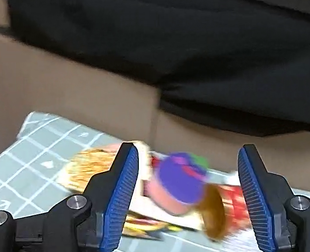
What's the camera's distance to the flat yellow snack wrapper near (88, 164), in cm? roughly 33.1 cm
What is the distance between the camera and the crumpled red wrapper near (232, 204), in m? roughly 0.293 m
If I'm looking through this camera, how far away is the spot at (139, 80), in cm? roughly 43.0 cm
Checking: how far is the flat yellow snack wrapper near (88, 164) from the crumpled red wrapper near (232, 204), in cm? roughly 17.7 cm
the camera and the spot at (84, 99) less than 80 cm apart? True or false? true
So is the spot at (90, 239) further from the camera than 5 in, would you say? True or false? false
